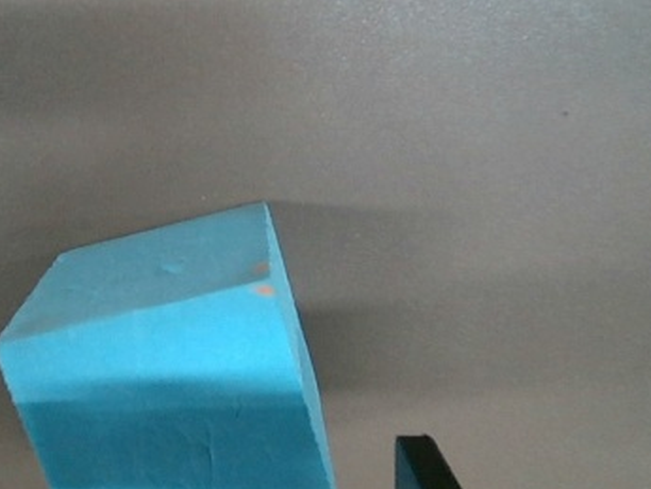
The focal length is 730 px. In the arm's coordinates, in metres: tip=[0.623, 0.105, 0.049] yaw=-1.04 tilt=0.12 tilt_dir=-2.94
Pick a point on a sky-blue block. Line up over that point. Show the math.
Sky-blue block: at (157, 369)
Going straight down, the gripper lands at: (182, 448)
Offset right in the image ≈ -0.004 m
Offset up in the image ≈ 0.022 m
Image right, in the arm's axes = (cos(yaw), sin(yaw)) = (cos(-1.04), sin(-1.04)) = (0.506, -0.862)
Image up, in the arm's axes = (-sin(yaw), cos(yaw)) = (0.862, 0.506)
Move = offset right × image right + offset up × image up = -0.004 × (0.506, -0.862) + 0.022 × (0.862, 0.506) = (0.017, 0.015) m
New position = tip + move = (0.623, 0.105) + (0.017, 0.015) = (0.640, 0.120) m
Distance to move = √(0.017² + 0.015²) = 0.023 m
Already lined up (within 0.02 m)? 0.023 ≥ 0.02, so no
